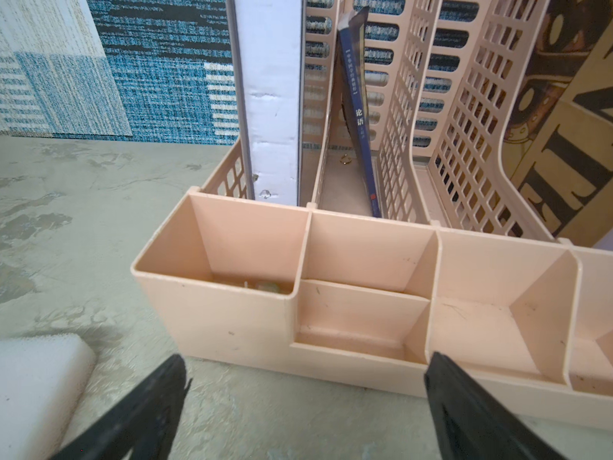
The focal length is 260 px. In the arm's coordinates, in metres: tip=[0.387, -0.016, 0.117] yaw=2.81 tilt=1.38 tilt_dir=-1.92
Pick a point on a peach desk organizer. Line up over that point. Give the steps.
Peach desk organizer: at (224, 318)
Spot straight below the gripper: (298, 458)
Offset right in the image ≈ -0.046 m
Offset up in the image ≈ 0.040 m
Image right, in the arm's axes = (cos(yaw), sin(yaw)) = (cos(2.81), sin(2.81)) = (-0.946, 0.326)
Image up, in the arm's axes = (-sin(yaw), cos(yaw)) = (-0.326, -0.946)
Move = offset right · image right + offset up · image up = -0.046 · (-0.946, 0.326) + 0.040 · (-0.326, -0.946) = (0.030, -0.053) m
Goal = tip + move = (0.387, -0.016) + (0.030, -0.053) = (0.417, -0.069) m
Distance to move = √(0.030² + (-0.053)²) = 0.061 m
Lined up already (within 0.02 m)? 0.061 ≥ 0.02, so no
